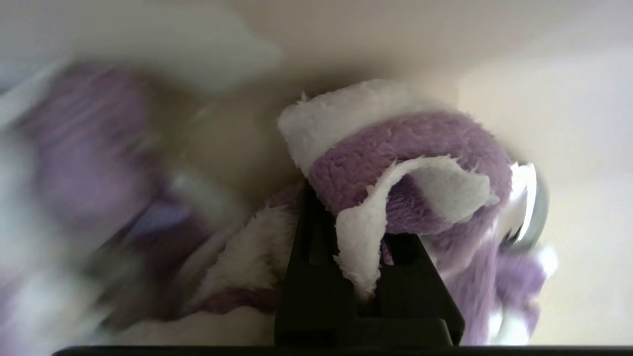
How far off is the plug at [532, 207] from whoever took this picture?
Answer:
The depth is 0.178 m.
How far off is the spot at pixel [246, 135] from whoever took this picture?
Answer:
The depth is 0.140 m.
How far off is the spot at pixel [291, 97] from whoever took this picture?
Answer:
The depth is 0.139 m.
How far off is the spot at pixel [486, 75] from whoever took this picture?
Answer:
The depth is 0.150 m.
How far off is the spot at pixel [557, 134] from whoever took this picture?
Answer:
The depth is 0.172 m.
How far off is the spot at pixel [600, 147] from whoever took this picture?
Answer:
The depth is 0.180 m.
